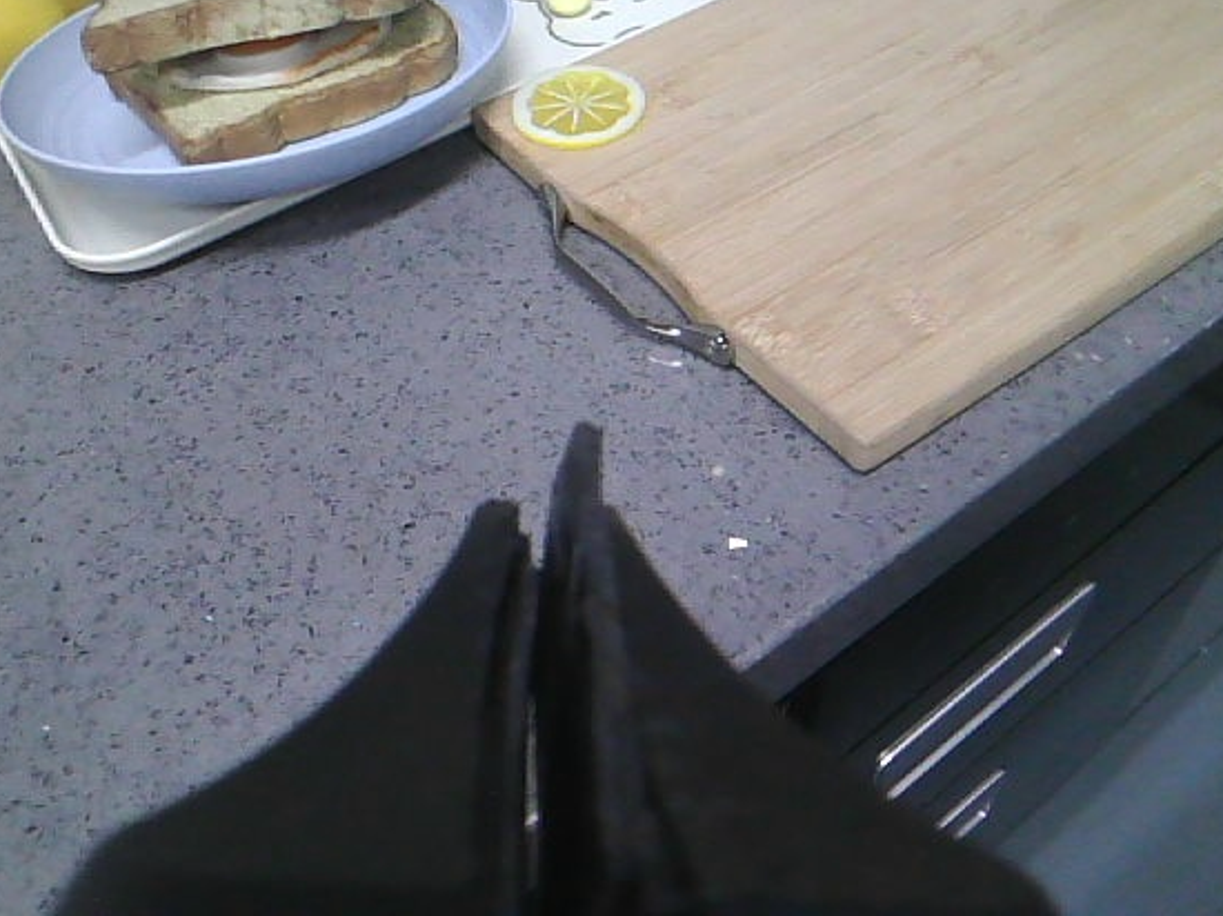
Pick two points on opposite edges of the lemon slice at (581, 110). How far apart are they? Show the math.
Physical size ≈ 5.6 cm
Endpoints: (512, 110), (643, 110)
Size in the image = 643 - 512 = 131 px
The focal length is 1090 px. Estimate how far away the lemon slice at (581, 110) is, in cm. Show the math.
Depth = focal length × physical size / size in the image = 1090 × 5.6 / 131 = 46.6 cm
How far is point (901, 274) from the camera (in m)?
0.379
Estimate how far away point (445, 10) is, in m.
0.524
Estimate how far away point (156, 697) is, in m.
0.311
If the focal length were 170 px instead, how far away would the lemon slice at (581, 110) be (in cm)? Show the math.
Depth = focal length × physical size / size in the image = 170 × 5.6 / 131 = 7.3 cm
